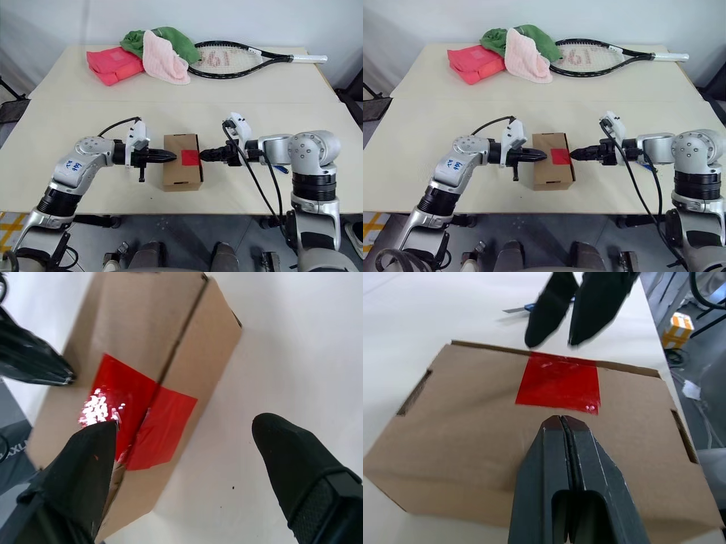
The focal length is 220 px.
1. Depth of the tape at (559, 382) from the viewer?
5.1in
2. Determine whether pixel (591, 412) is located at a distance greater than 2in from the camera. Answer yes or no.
yes
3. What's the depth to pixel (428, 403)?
4.4in
